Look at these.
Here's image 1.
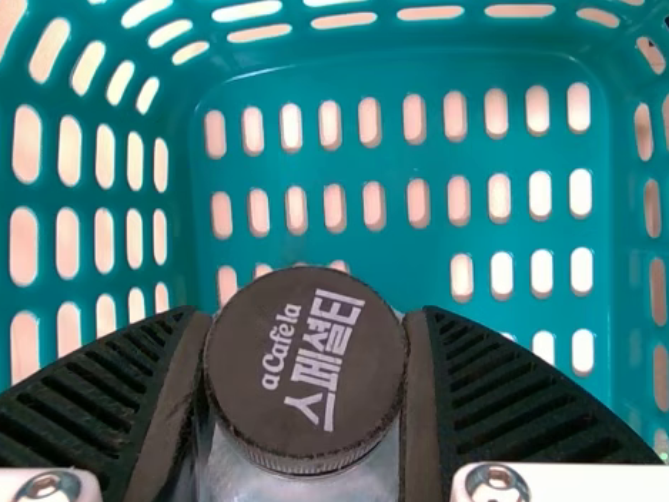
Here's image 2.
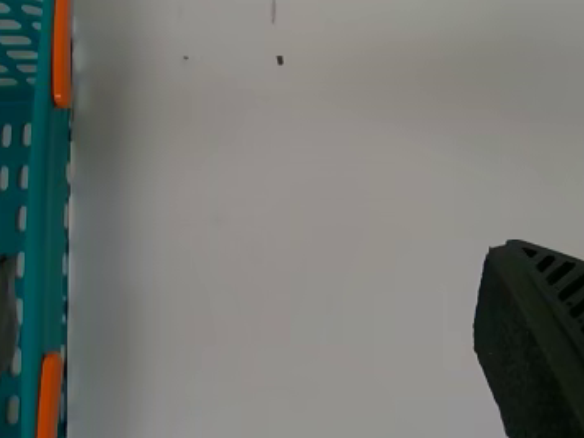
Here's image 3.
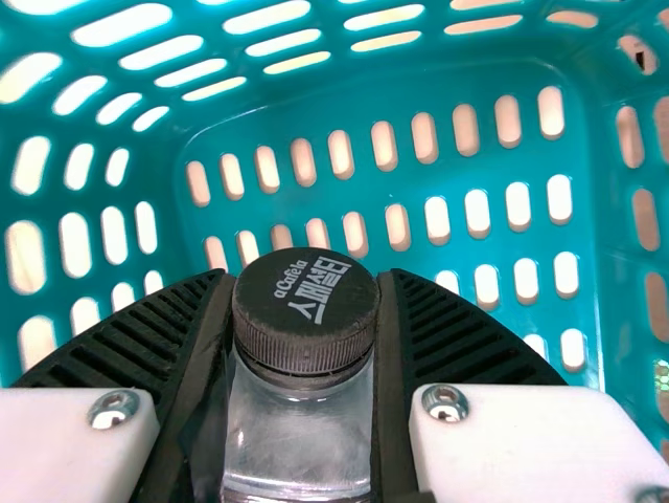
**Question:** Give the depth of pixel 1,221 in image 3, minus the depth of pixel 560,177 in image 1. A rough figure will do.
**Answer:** -125 mm

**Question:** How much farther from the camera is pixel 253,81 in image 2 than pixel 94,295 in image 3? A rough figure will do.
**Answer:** 240 mm

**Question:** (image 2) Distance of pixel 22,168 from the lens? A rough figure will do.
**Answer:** approximately 525 mm

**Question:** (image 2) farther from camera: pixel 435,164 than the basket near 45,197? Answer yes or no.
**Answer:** yes

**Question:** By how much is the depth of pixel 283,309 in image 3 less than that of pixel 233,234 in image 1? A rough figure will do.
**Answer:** 159 mm

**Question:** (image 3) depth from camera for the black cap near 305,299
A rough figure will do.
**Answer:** approximately 107 mm

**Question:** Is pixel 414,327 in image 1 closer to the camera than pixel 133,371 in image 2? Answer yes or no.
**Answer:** yes

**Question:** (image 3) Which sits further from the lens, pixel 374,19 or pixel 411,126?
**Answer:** pixel 411,126

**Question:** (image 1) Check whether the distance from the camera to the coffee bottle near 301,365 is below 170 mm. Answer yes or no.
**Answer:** yes

